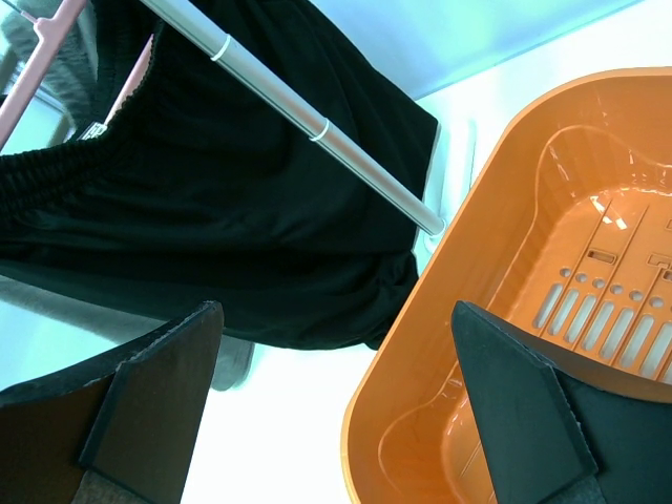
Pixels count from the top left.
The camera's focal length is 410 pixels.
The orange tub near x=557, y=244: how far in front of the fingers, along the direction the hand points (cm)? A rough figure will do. around 20cm
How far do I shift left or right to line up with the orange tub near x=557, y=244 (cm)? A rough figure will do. right: 23cm
